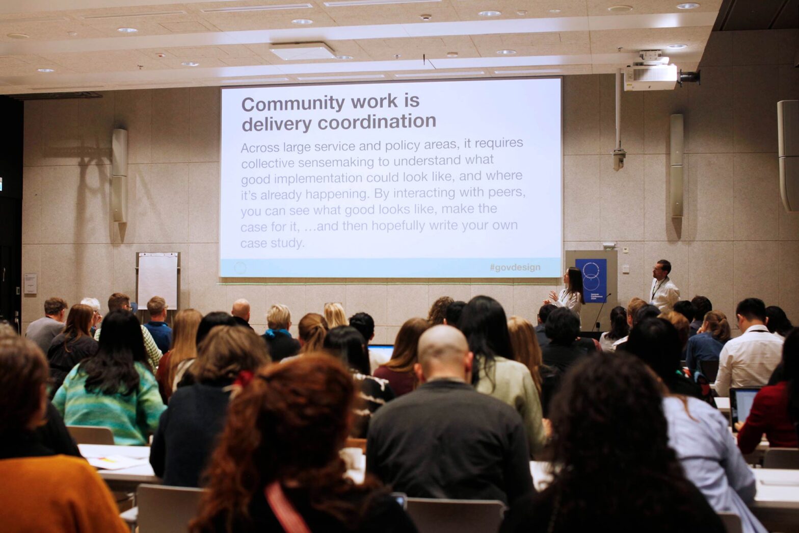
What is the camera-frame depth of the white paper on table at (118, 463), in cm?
321.1
